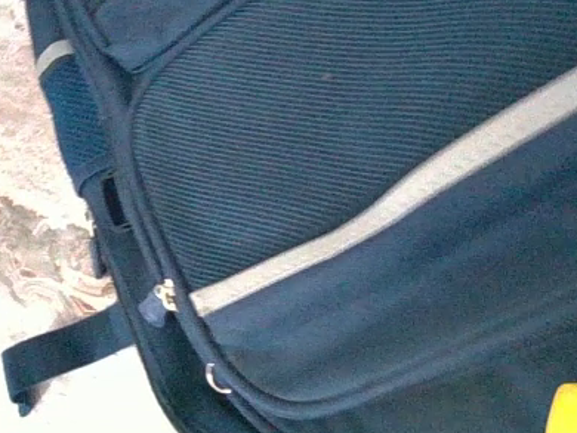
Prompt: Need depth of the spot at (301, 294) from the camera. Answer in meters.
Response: roughly 0.190 m

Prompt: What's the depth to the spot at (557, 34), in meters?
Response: roughly 0.171 m

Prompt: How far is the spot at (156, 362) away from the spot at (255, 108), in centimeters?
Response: roughly 11.7 cm

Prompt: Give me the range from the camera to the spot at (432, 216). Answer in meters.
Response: roughly 0.176 m

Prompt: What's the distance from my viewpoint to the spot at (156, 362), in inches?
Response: roughly 9.8 in

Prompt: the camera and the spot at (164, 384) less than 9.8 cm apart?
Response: no

